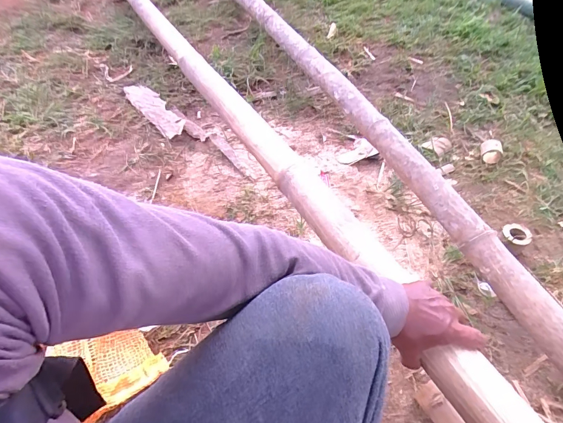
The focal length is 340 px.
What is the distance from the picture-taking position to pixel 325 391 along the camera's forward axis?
24.3 centimetres

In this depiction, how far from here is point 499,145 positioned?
42.81 inches

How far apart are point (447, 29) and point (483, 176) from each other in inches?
36.05

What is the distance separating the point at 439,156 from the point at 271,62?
0.738 m

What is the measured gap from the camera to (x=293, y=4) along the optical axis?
5.946 ft

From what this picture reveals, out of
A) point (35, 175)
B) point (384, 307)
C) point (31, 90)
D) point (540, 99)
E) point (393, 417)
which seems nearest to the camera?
point (35, 175)

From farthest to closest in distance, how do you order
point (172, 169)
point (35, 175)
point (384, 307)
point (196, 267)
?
point (172, 169), point (384, 307), point (196, 267), point (35, 175)

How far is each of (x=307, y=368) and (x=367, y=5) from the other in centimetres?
198.5

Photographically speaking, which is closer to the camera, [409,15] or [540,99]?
[540,99]

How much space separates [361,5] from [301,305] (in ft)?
6.318

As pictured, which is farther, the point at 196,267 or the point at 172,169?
the point at 172,169

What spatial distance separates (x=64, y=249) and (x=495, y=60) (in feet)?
5.855

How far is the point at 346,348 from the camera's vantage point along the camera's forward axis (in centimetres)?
24.6

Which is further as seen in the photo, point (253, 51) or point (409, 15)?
point (409, 15)

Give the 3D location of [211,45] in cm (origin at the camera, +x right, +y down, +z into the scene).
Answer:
(-30.2, -71.6, 147.3)

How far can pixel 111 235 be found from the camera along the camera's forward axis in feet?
0.678

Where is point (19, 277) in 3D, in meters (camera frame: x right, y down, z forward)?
(-0.123, 0.031, 0.160)

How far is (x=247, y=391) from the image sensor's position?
0.815 ft

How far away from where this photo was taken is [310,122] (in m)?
1.183

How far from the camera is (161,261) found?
23.2cm

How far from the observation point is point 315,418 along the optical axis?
24.3cm

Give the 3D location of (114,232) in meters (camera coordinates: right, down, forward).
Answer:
(-0.102, 0.013, 0.209)

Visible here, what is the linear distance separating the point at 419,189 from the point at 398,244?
14.7 cm
